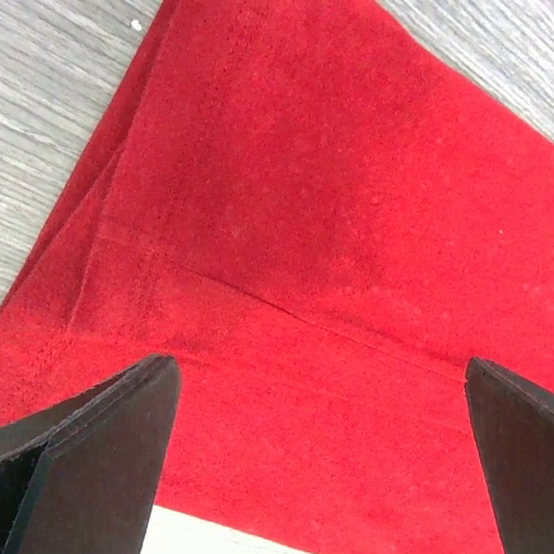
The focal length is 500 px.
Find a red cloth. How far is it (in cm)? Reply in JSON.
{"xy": [301, 210], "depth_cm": 19.5}
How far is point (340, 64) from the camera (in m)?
0.183
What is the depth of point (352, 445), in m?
0.237
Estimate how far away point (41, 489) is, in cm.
7.8
